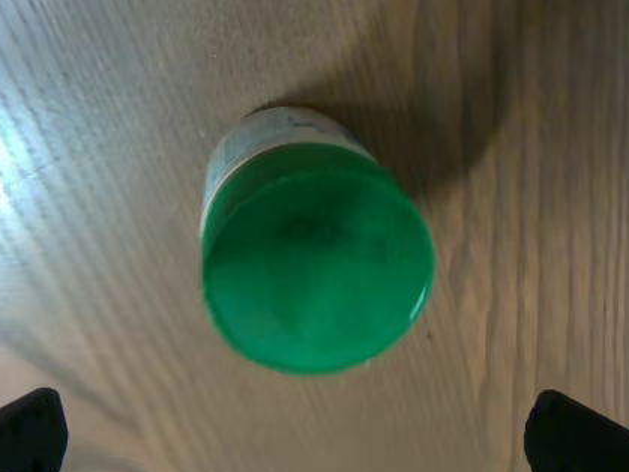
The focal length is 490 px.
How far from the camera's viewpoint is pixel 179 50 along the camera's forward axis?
18.0cm

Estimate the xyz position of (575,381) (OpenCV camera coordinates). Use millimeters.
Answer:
(151, 84, 287)

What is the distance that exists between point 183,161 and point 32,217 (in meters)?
0.068

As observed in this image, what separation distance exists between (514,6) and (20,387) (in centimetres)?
27.9

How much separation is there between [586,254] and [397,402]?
0.125 m

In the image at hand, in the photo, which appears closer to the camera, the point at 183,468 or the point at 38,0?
the point at 38,0

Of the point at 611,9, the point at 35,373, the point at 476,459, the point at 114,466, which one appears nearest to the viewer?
the point at 611,9

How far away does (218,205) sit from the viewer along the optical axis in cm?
13.2

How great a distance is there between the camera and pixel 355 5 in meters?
0.183

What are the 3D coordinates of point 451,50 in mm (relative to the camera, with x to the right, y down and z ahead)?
(54, -73, 196)

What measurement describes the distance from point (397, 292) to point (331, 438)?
0.577 ft

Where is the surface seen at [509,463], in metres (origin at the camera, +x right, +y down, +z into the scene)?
(0.124, 0.146, 0.313)

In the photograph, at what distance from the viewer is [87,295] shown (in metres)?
0.217

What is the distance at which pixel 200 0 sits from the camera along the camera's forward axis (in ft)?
0.570

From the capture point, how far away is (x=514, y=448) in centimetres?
30.7

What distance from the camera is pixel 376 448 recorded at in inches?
11.39

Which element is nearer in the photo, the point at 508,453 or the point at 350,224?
the point at 350,224

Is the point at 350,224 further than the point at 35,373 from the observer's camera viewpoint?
No

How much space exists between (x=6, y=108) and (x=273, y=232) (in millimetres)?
127

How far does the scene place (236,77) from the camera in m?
0.187

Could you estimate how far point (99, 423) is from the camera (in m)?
0.251

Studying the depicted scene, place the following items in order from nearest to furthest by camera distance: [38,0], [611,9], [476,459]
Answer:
[38,0] → [611,9] → [476,459]

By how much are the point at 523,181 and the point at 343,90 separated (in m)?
0.094
